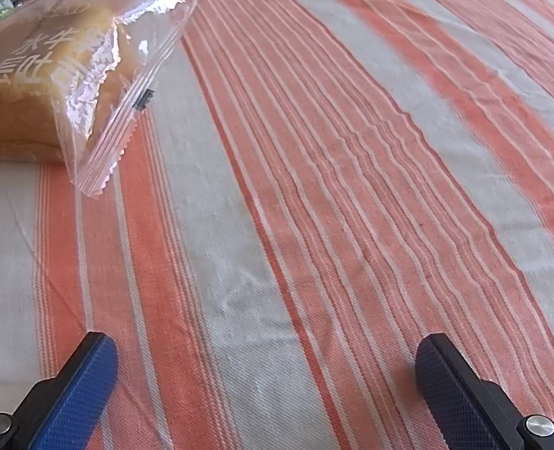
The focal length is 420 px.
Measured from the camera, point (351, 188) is 15 cm away.
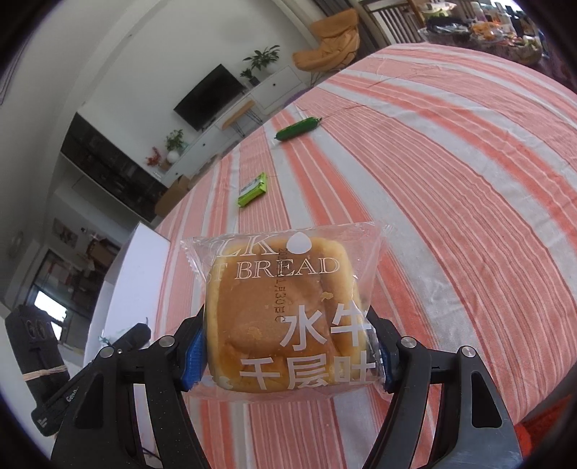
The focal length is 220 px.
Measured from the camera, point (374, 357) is 7 cm away.
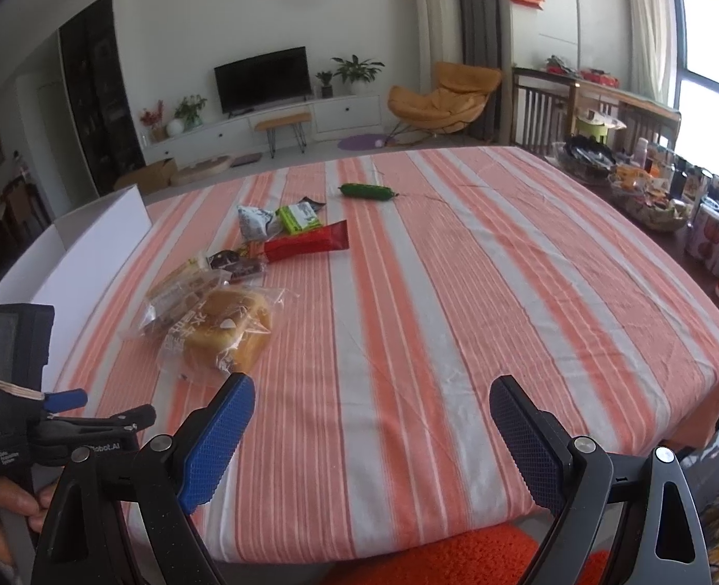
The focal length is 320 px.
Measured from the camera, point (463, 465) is 19 cm away.
